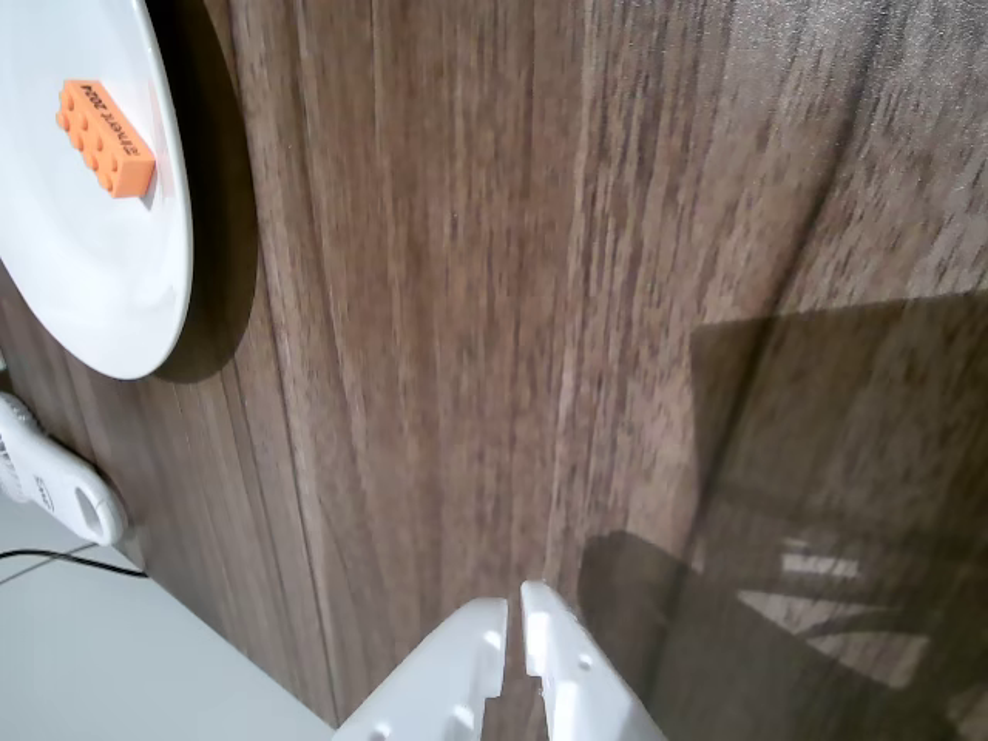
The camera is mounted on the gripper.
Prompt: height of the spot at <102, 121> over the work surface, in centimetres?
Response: 1.8

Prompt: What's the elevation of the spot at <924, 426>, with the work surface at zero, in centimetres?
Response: 0.0

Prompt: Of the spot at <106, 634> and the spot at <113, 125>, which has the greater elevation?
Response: spot at <106, 634>

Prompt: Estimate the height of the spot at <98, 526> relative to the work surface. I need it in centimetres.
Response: 1.8

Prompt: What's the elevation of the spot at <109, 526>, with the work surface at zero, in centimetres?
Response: 1.5

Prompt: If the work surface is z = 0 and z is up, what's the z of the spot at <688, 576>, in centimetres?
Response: 0.0

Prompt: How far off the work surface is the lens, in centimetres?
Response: 10.8

